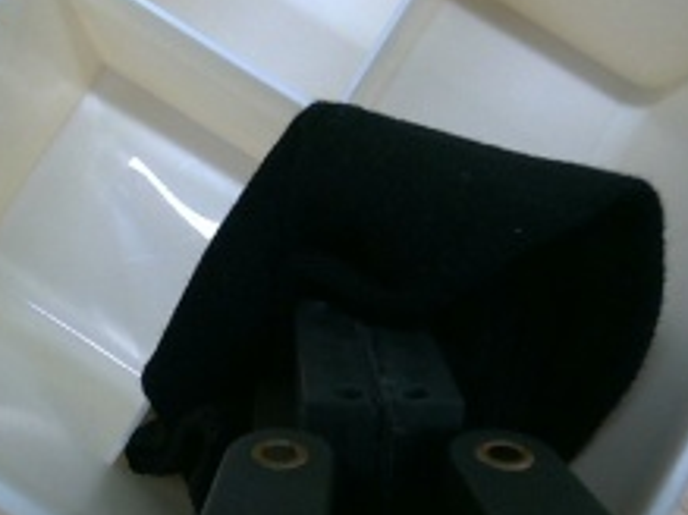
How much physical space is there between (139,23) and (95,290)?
2.40 inches

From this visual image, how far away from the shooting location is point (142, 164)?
0.502ft

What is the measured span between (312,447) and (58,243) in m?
0.102

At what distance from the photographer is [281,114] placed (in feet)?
0.387

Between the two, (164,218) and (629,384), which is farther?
(164,218)

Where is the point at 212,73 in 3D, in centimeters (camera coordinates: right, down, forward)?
(-2.3, -3.1, 11.8)

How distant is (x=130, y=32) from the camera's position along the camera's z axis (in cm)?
12.3

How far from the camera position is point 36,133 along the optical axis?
0.142 metres

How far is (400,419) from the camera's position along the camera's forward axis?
0.253ft

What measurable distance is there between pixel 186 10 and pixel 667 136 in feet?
0.361

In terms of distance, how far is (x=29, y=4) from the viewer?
4.57 inches

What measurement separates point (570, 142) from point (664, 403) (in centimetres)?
8.8

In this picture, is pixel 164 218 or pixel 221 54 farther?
pixel 164 218

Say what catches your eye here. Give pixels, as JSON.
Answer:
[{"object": "black knitted cloth", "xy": [444, 255]}]

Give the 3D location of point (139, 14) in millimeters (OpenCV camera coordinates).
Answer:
(-33, -40, 111)

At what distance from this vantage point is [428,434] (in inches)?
3.06

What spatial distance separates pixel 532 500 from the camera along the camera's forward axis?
64 millimetres

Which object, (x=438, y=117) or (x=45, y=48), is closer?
(x=45, y=48)
